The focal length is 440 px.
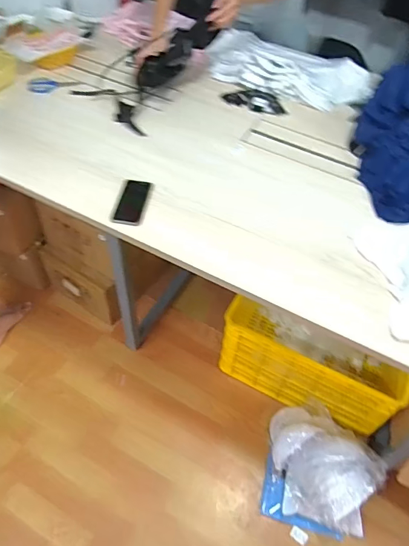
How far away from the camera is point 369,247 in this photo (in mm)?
1146

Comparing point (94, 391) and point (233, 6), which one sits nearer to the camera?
point (233, 6)

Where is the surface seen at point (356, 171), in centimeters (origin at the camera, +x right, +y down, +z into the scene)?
(46.1, -30.7, 131.9)

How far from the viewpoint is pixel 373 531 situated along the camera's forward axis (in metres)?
1.31

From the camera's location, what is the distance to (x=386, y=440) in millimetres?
1472

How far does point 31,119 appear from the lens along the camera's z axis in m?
1.42

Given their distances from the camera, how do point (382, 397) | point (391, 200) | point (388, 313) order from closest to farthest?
point (388, 313) → point (391, 200) → point (382, 397)

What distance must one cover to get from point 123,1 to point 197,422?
5.947ft

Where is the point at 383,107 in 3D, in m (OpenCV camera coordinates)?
(0.534, -0.492, 1.294)

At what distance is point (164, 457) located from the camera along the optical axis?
1483mm

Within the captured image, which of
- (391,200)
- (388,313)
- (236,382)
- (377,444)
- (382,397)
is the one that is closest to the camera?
(388,313)

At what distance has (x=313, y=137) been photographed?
143.6 centimetres

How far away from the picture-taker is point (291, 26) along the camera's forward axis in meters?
1.83

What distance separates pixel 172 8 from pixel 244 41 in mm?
359

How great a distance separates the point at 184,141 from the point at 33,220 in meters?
0.69

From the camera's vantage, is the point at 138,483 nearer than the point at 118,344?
Yes

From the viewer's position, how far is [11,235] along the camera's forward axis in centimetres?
166.2

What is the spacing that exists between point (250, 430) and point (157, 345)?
497 mm

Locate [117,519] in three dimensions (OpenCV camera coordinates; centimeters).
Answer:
(-27.2, 77.0, 136.1)

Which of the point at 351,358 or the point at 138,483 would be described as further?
the point at 351,358

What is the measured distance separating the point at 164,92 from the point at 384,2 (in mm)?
1474

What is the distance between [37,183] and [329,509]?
4.238 feet

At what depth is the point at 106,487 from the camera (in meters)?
1.41
